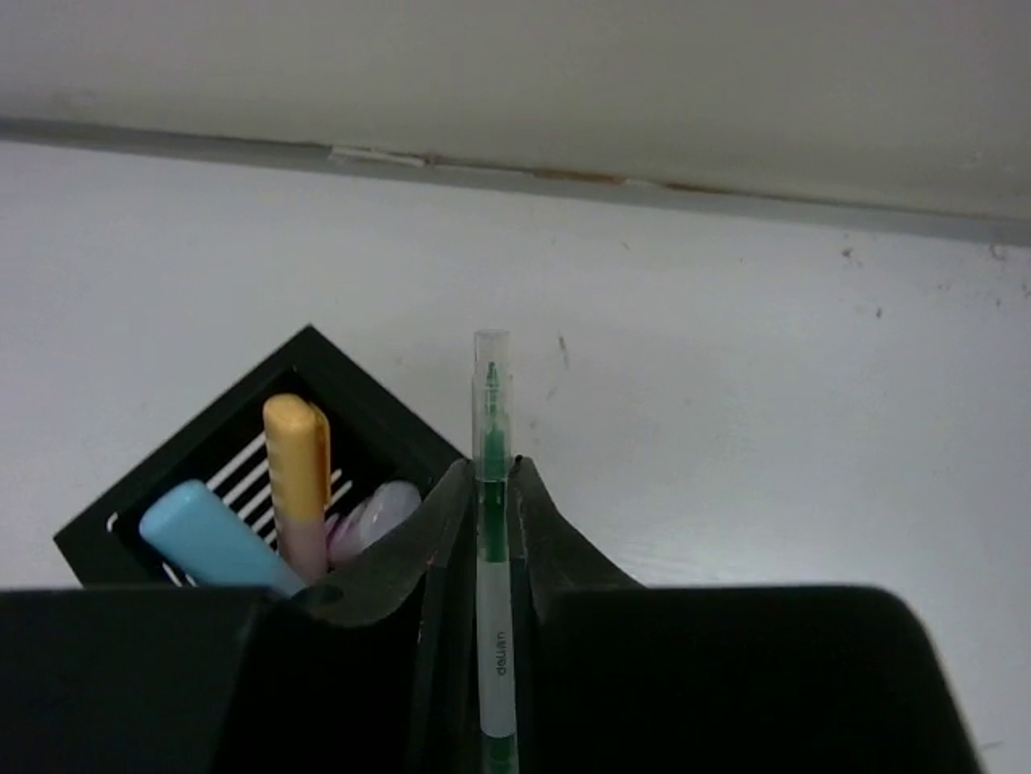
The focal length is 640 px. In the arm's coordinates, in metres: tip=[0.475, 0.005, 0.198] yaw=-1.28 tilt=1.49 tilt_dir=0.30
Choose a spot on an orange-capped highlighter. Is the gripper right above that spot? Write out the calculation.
Orange-capped highlighter: at (295, 423)
Spot straight below the gripper: (553, 645)
Error right in the picture ≈ -0.073 m
Error up in the picture ≈ 0.043 m
Picture right, in the arm's axes = (cos(yaw), sin(yaw)) = (cos(-1.28), sin(-1.28)) = (0.287, -0.958)
Picture up, in the arm's axes = (-sin(yaw), cos(yaw)) = (0.958, 0.287)
Move = error right · picture right + error up · picture up = -0.073 · (0.287, -0.958) + 0.043 · (0.958, 0.287) = (0.020, 0.082) m
Goal = tip + move = (0.475, 0.005) + (0.020, 0.082) = (0.495, 0.087) m
Distance to move = √(0.020² + 0.082²) = 0.084 m
Lined up (within 0.02 m)? 0.084 ≥ 0.02, so no
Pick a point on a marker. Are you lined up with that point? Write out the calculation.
Marker: at (190, 528)
Spot straight below the gripper: (553, 645)
Error right in the picture ≈ -0.104 m
Error up in the picture ≈ 0.010 m
Picture right, in the arm's axes = (cos(yaw), sin(yaw)) = (cos(-1.28), sin(-1.28)) = (0.287, -0.958)
Picture up, in the arm's axes = (-sin(yaw), cos(yaw)) = (0.958, 0.287)
Move = error right · picture right + error up · picture up = -0.104 · (0.287, -0.958) + 0.010 · (0.958, 0.287) = (-0.020, 0.103) m
Goal = tip + move = (0.475, 0.005) + (-0.020, 0.103) = (0.455, 0.108) m
Distance to move = √((-0.020)² + 0.103²) = 0.105 m
Lined up (within 0.02 m)? 0.105 ≥ 0.02, so no
